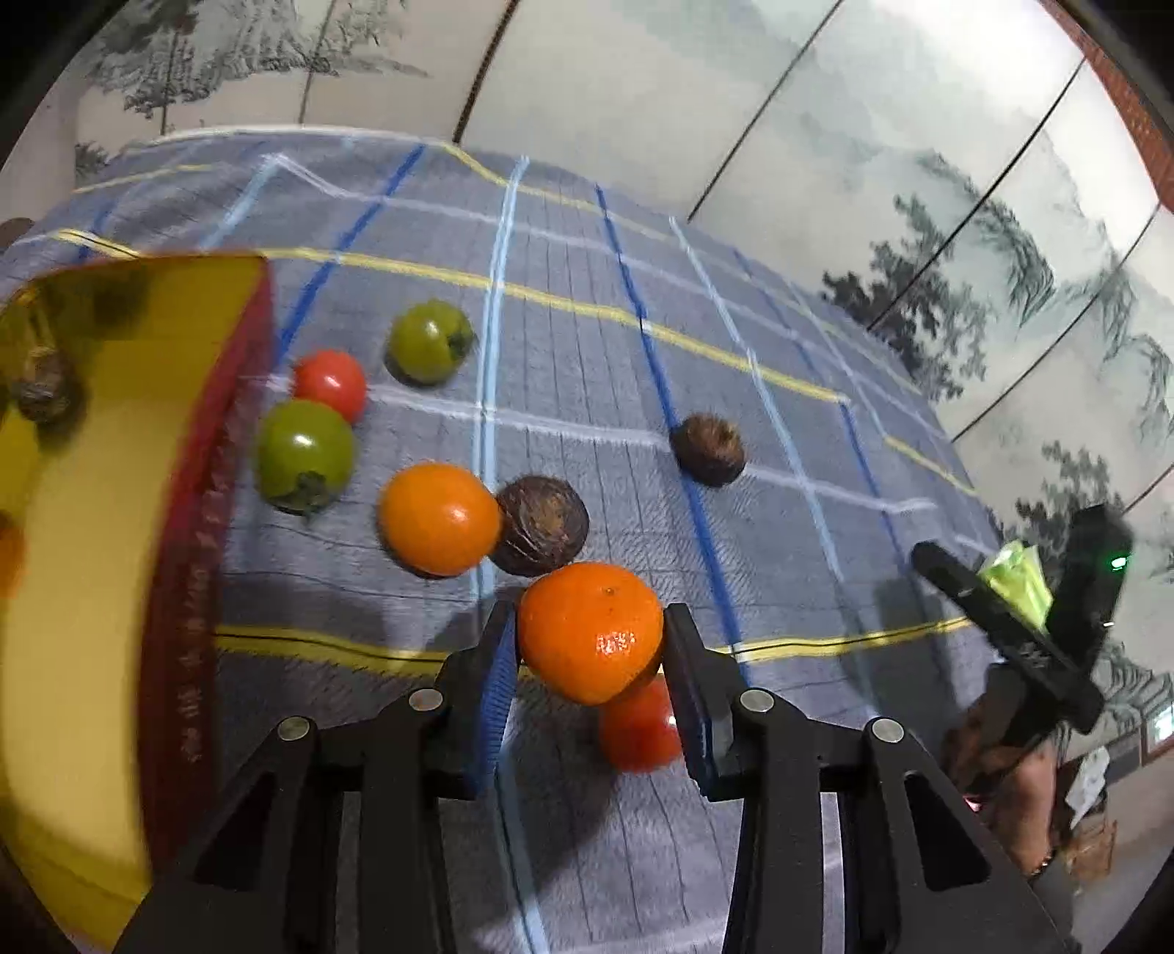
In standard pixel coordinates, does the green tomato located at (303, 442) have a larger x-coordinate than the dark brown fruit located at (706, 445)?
no
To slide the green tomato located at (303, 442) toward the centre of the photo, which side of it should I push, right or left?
left
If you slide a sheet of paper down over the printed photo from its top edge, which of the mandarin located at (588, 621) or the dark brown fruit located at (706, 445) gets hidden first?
the dark brown fruit
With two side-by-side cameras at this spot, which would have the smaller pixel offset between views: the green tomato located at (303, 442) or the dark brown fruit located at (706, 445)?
the dark brown fruit
